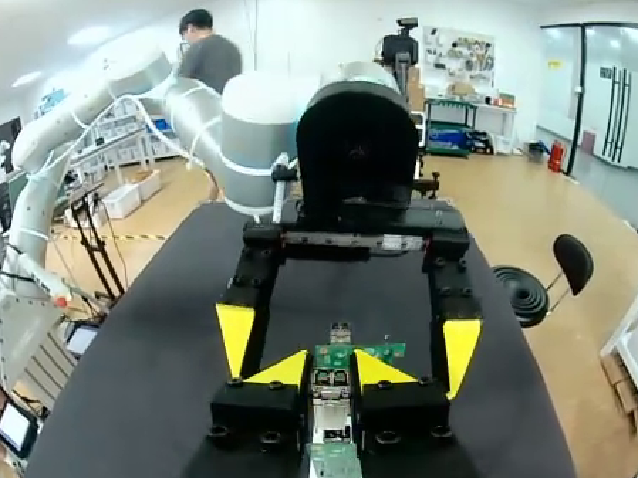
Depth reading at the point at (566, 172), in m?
2.97m
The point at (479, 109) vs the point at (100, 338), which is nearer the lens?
the point at (100, 338)
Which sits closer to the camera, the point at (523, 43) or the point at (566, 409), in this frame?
the point at (566, 409)
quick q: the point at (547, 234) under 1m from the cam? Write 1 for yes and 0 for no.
0
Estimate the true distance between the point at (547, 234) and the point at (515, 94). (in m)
2.76m
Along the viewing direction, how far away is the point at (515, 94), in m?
3.30m
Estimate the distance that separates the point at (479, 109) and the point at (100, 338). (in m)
4.50m
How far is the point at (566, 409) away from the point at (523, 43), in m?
4.56m
